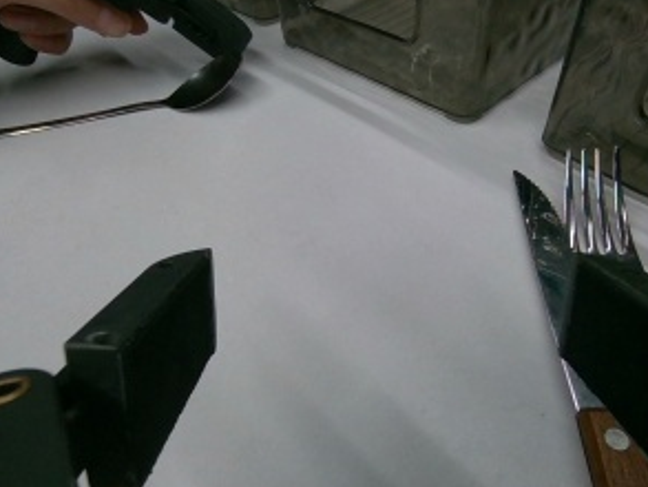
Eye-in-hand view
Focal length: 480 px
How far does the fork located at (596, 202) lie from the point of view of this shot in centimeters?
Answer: 18.8 cm.
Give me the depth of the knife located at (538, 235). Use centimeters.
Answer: 18.1 cm.
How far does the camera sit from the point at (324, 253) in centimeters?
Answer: 18.9 cm.
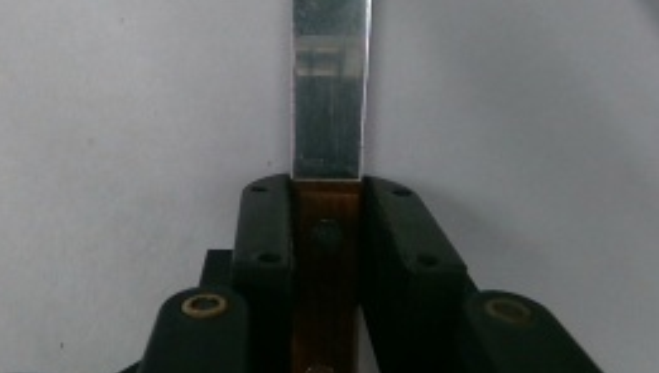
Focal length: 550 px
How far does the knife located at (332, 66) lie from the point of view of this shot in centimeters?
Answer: 8.6 cm.
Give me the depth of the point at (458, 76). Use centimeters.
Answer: 10.6 cm.
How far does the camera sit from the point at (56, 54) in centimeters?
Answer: 9.6 cm.
